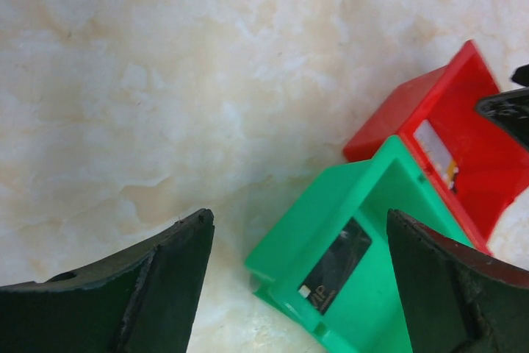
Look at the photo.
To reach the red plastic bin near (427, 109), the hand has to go right.
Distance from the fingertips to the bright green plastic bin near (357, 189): 4.3 cm.
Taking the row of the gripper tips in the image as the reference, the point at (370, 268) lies below it.
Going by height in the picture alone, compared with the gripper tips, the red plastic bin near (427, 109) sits higher.
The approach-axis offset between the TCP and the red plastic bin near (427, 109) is 8.8 cm.
